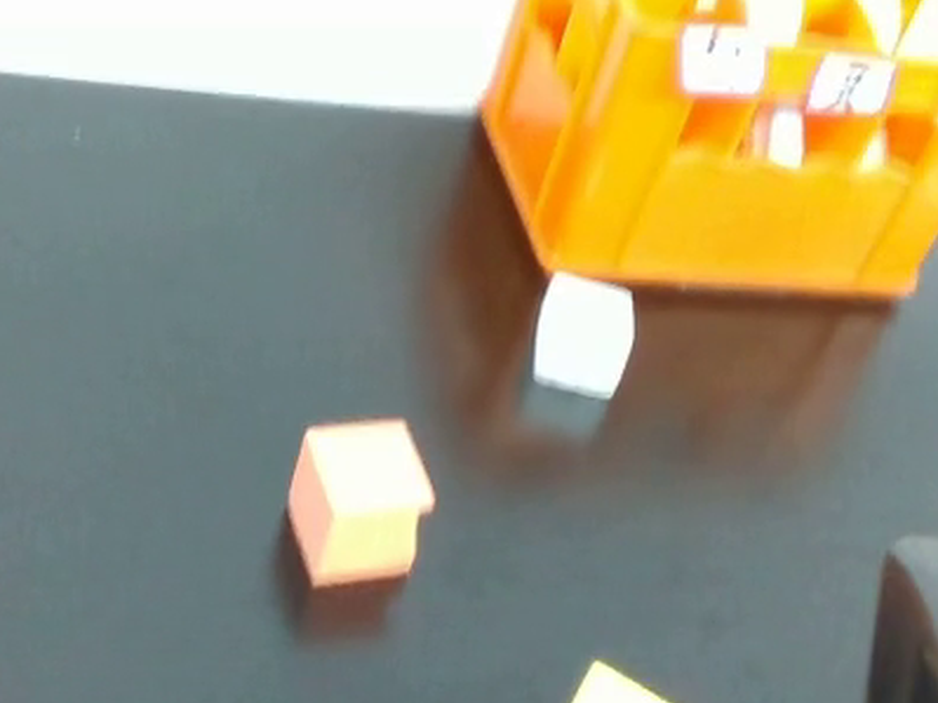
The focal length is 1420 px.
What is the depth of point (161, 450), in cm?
51.5
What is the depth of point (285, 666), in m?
0.458
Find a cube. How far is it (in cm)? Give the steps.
Pixel: (363, 492)
Endpoints: (352, 422), (370, 578)
Span in the image = √((370 − 352)² + (578 − 422)²) = 157 px
True span ≈ 5.4 cm
Depth = focal length × true span / span in the image = 1420 × 5.4 / 157 = 48.8 cm
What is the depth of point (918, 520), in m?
0.588
